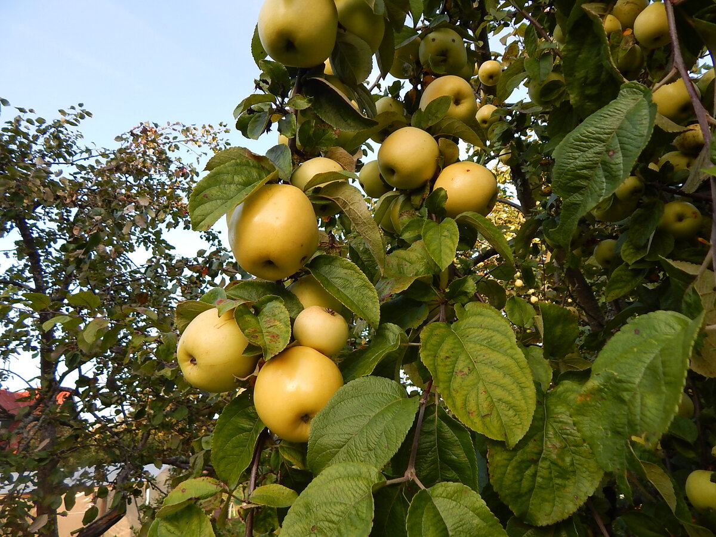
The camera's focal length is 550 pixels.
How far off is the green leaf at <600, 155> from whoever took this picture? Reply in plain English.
361 mm, roughly.
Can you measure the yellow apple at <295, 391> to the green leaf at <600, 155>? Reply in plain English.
About 264 mm, straight-line.
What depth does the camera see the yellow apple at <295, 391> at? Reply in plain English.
It's roughly 398 mm from the lens.
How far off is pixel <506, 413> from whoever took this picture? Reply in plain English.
365 mm, roughly.
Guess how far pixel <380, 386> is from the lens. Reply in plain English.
Somewhere near 406 mm.
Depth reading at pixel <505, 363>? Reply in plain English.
380 mm from the camera.
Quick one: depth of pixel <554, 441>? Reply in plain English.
I'd say 376 mm.
